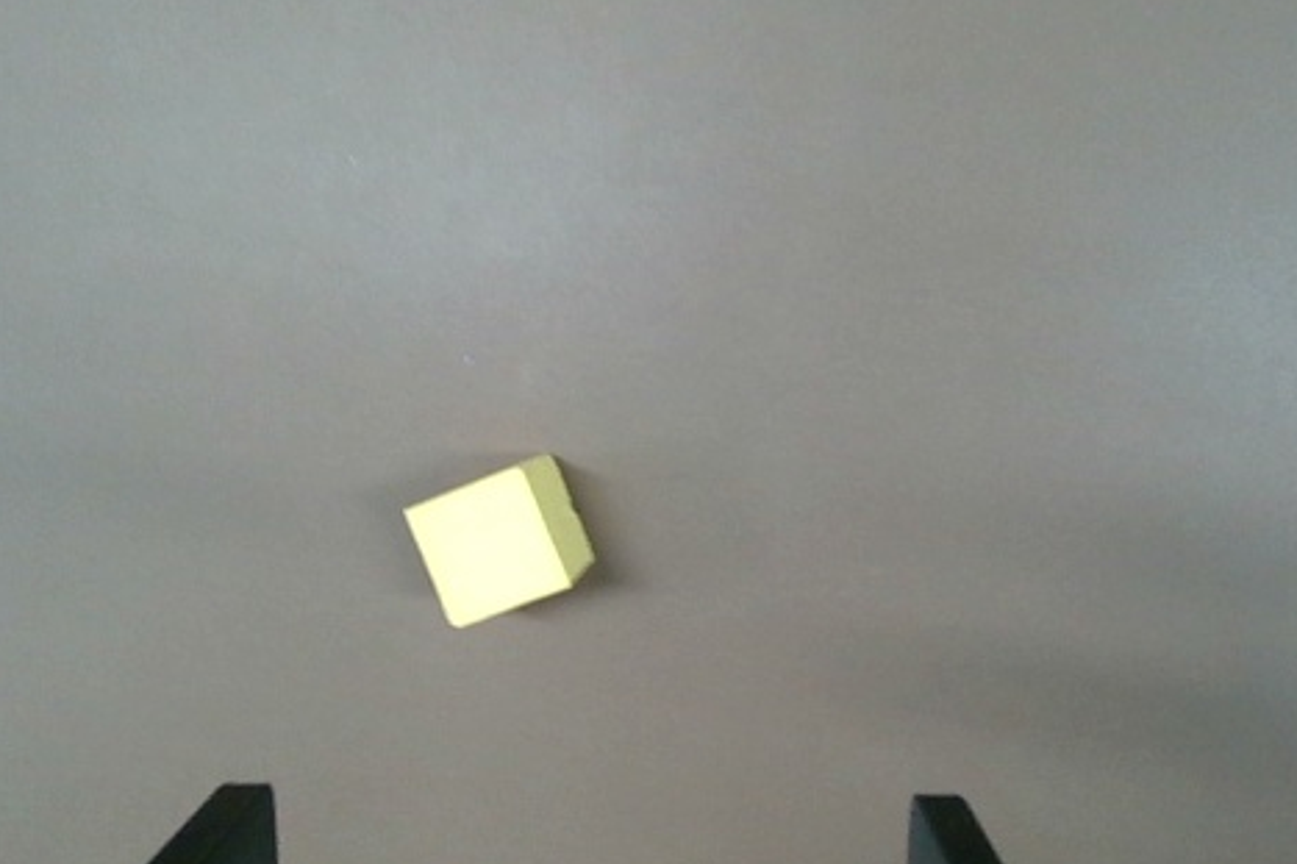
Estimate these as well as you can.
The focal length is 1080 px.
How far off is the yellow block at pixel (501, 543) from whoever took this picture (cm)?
Approx. 49 centimetres.
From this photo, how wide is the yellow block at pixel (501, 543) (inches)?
Approx. 3 inches.
